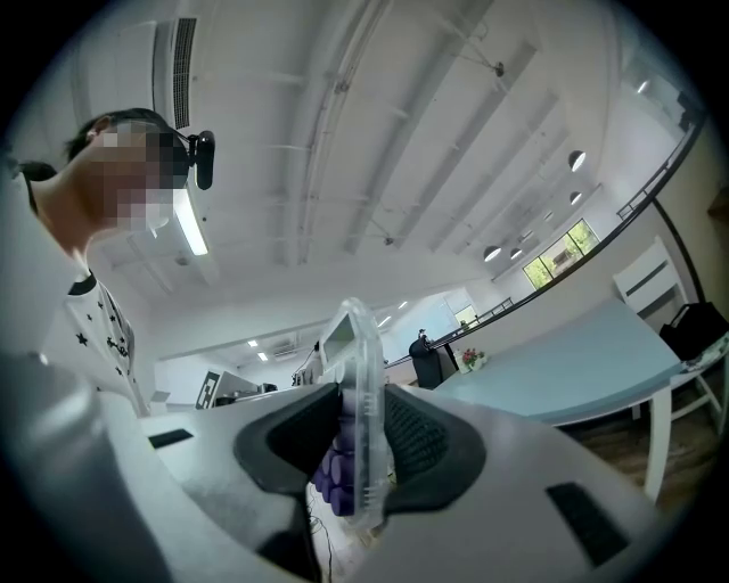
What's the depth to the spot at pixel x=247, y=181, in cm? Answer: 173.4 centimetres
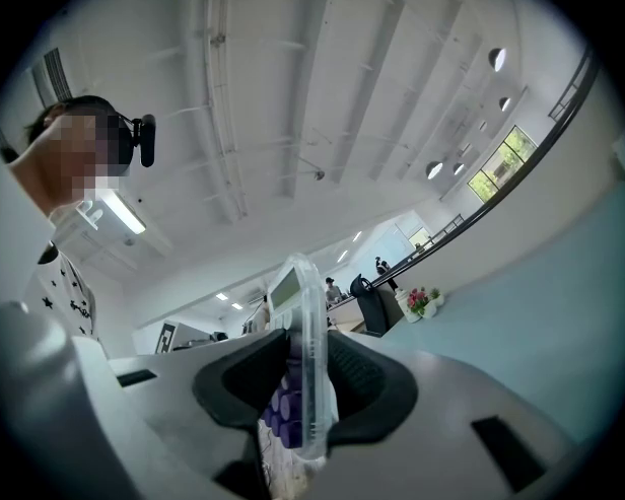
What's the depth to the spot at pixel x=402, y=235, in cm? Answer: 512.7 centimetres
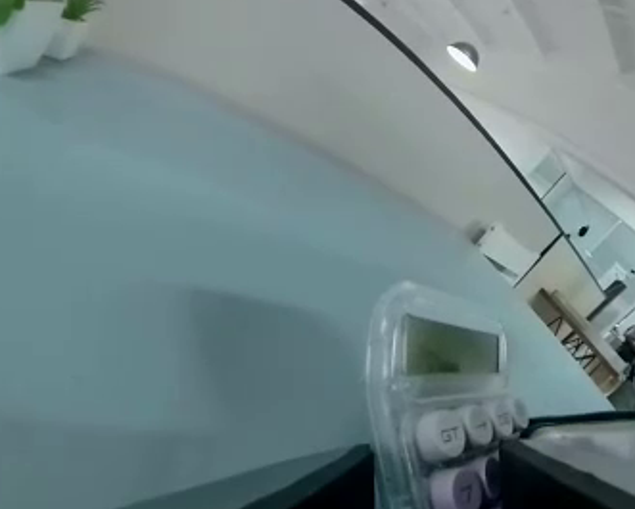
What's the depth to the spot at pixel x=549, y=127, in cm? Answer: 318.7 centimetres
